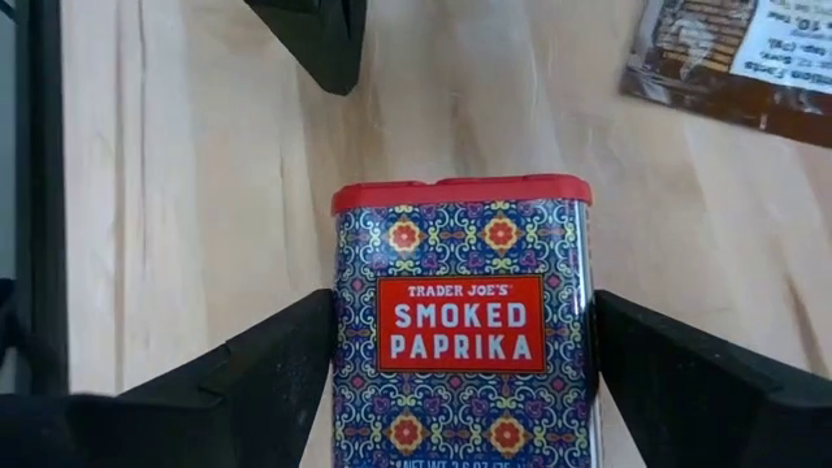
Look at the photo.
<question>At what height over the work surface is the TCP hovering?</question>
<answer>roughly 2.5 centimeters</answer>
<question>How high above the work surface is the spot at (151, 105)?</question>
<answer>roughly 0.0 centimeters</answer>
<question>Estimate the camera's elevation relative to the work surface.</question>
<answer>roughly 13.6 centimeters</answer>
